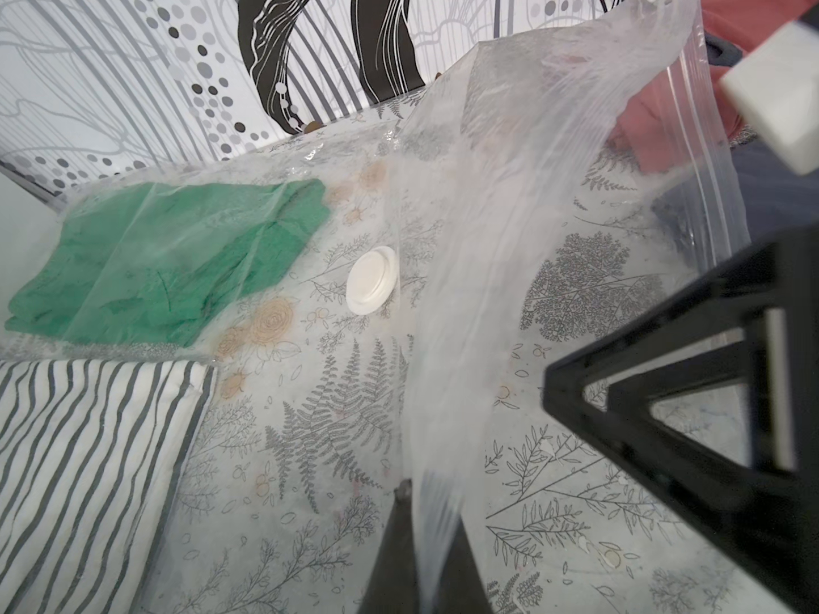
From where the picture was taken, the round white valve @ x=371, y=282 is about 32.6 centimetres away.
